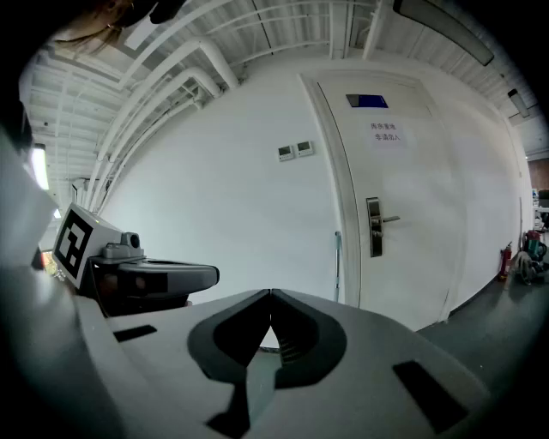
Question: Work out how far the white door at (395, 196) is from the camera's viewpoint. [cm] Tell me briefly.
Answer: 59.0cm or so.

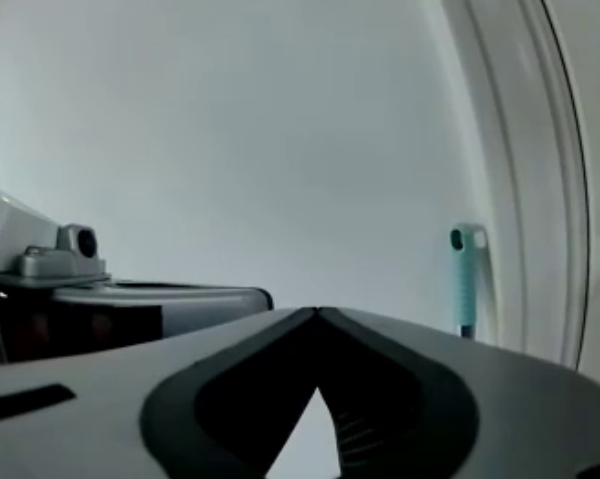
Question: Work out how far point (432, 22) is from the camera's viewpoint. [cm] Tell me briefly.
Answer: 18.5cm or so.

